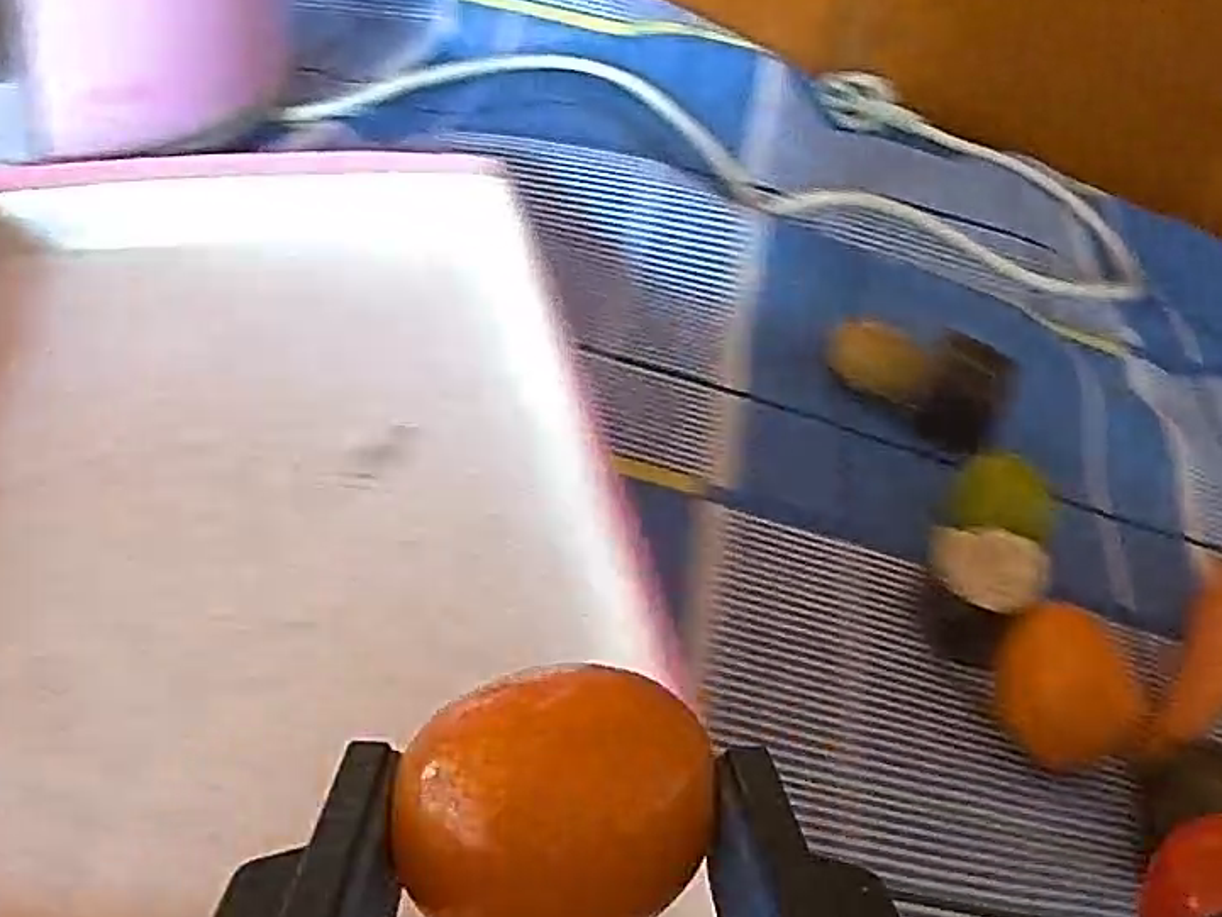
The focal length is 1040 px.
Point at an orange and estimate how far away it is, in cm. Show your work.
Pixel: (556, 797)
Endpoints: (390, 812), (712, 812)
Span in pixels = 712 - 390 = 322 px
Physical span ≈ 3.4 cm
Distance from the camera = focal length * physical span / span in pixels = 1040 * 3.4 / 322 = 11.0 cm
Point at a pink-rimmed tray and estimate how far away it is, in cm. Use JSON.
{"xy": [180, 475], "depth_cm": 24.6}
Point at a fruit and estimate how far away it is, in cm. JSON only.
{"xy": [1216, 866], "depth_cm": 11.9}
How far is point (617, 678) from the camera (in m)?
0.115
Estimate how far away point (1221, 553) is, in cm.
30.3
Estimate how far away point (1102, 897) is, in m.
0.200
